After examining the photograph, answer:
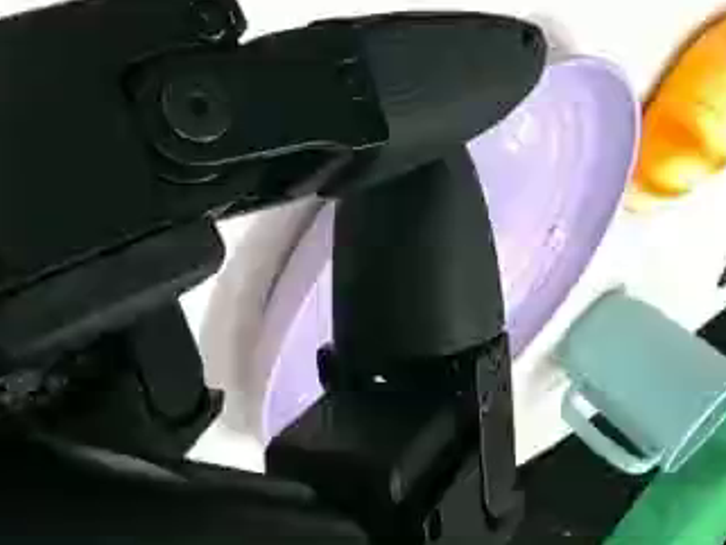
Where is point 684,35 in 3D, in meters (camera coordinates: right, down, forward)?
(0.143, -0.105, 0.396)

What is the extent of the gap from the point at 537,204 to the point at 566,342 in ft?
0.58

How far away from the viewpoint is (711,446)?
1059mm

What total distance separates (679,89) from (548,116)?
0.316ft

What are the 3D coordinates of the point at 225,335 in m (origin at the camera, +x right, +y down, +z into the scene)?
(-0.045, 0.021, 0.290)

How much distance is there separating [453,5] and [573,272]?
0.612 feet

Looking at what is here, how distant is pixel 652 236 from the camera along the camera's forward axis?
1.749ft

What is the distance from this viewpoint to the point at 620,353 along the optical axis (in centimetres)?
52.4

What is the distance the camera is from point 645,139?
410mm

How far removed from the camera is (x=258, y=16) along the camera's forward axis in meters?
0.22

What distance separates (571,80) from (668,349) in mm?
256

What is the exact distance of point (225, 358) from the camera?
297 mm

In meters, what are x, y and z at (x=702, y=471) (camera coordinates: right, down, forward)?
(0.406, 0.239, 1.036)

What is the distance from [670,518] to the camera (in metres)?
0.99

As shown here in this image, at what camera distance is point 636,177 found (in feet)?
1.38

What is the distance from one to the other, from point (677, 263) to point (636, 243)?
0.11 m

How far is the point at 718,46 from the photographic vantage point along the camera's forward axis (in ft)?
1.30
